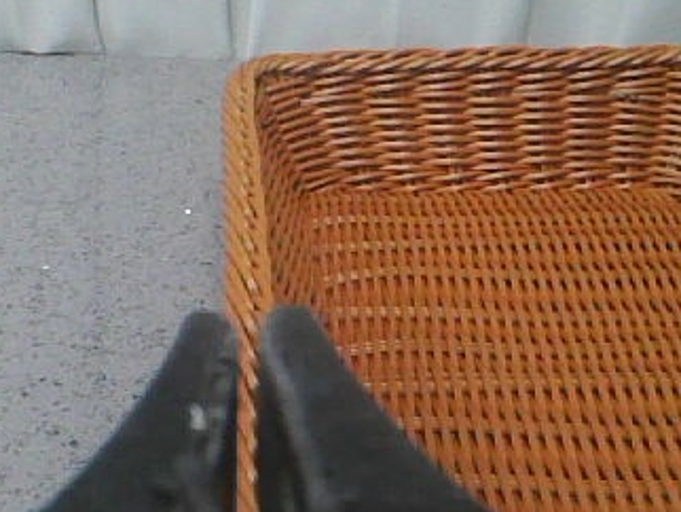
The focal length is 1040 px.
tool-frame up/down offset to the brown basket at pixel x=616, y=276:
Down by 0.12 m.
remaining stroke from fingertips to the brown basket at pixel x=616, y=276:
0.26 m.
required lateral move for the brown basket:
Right.
